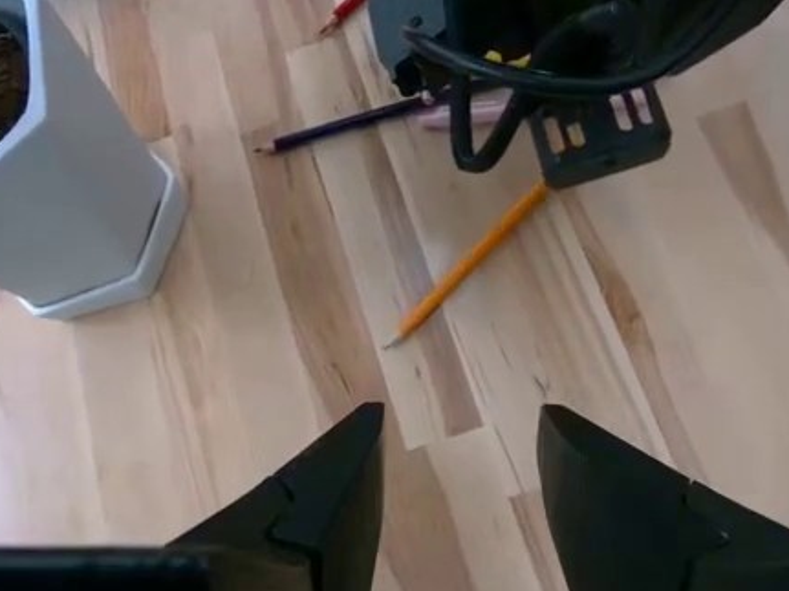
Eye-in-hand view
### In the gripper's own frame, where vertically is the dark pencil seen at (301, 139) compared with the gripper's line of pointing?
Up by 0.041 meters.

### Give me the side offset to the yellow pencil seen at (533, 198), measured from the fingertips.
Right by 0.059 meters.

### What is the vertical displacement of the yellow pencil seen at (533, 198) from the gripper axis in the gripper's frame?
Up by 0.008 meters.

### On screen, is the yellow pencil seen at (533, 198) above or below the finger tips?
Above.

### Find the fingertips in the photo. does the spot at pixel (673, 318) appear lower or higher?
Higher.

